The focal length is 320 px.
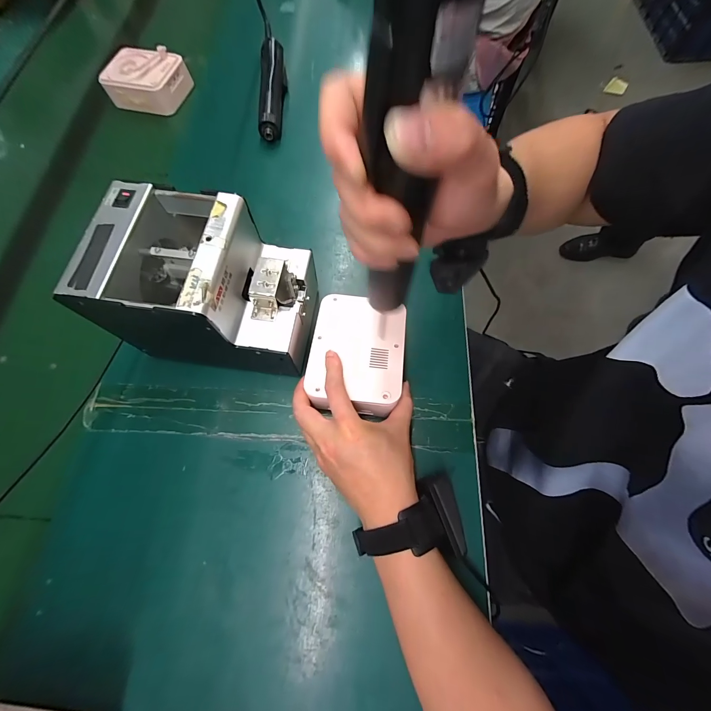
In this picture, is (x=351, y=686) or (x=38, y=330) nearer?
(x=351, y=686)

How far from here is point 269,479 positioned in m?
0.340

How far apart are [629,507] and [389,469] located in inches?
6.71

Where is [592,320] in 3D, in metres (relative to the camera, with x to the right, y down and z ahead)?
(0.932, -0.140, 1.246)

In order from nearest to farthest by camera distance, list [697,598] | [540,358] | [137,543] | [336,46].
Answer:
[697,598] → [137,543] → [540,358] → [336,46]

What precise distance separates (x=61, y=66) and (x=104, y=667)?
1.196 metres

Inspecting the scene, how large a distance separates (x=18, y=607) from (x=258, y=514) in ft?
0.765

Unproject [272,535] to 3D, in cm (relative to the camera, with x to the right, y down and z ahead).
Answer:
(-8.4, 18.2, 32.0)

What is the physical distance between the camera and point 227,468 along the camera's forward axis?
0.345m

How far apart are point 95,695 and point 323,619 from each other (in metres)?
0.206

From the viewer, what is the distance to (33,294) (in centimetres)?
41.9

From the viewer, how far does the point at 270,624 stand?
29.0 cm

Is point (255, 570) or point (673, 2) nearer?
point (255, 570)

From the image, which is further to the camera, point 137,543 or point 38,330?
point 38,330

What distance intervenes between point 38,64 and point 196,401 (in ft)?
3.258

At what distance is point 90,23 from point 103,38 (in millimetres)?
32

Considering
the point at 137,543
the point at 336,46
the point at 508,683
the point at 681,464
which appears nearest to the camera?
the point at 681,464

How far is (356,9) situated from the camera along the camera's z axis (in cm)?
69.6

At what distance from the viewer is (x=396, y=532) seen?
0.259 metres

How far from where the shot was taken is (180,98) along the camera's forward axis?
0.567m

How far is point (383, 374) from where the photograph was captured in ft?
1.056

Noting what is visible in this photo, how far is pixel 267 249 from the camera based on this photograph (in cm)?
34.7

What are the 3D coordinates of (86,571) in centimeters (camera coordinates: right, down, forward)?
(-26.8, 21.6, 31.5)
